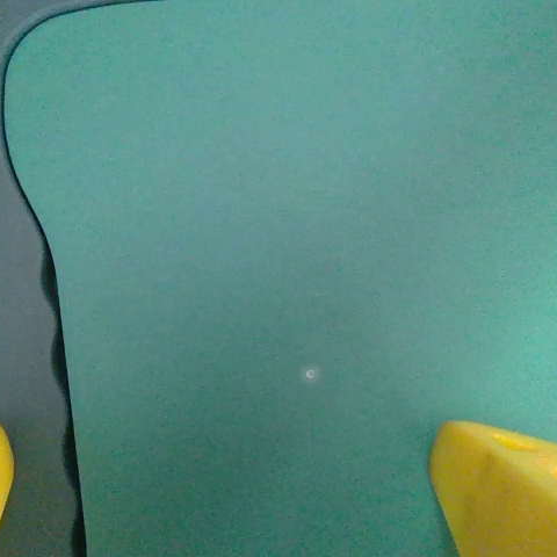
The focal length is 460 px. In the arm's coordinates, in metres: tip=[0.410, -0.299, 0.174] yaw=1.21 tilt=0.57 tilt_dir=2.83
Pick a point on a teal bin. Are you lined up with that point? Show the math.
Teal bin: at (272, 237)
Where the gripper would land: (221, 447)
Gap right in the image ~ 0.011 m
Gap up in the image ~ 0.044 m
Image right, in the arm's axes = (cos(yaw), sin(yaw)) = (cos(1.21), sin(1.21)) = (0.353, 0.936)
Image up, in the arm's axes = (-sin(yaw), cos(yaw)) = (-0.936, 0.353)
Move = gap right * image right + gap up * image up = 0.011 * (0.353, 0.936) + 0.044 * (-0.936, 0.353) = (-0.037, 0.026) m
New position = tip + move = (0.410, -0.299) + (-0.037, 0.026) = (0.373, -0.273) m
Length of the move = sqrt((-0.037)**2 + 0.026**2) = 0.045 m
Lined up (within 0.02 m)? 0.045 >= 0.02, so no
